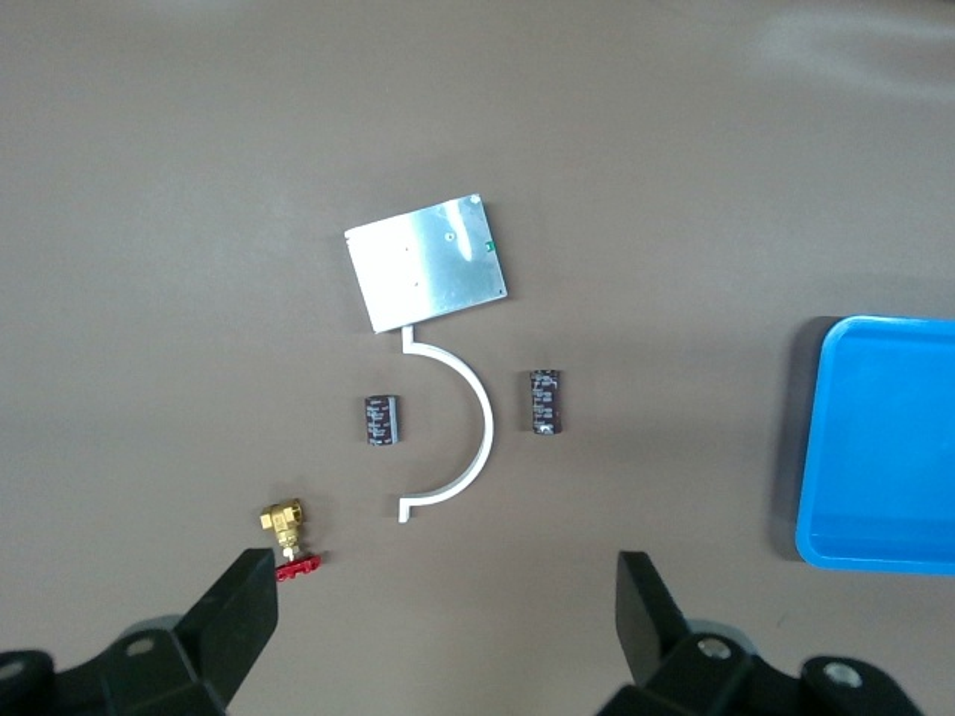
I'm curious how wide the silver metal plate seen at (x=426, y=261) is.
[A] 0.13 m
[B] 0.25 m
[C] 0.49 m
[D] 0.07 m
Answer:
A
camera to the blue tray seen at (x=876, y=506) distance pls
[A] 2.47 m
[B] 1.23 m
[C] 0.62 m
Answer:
C
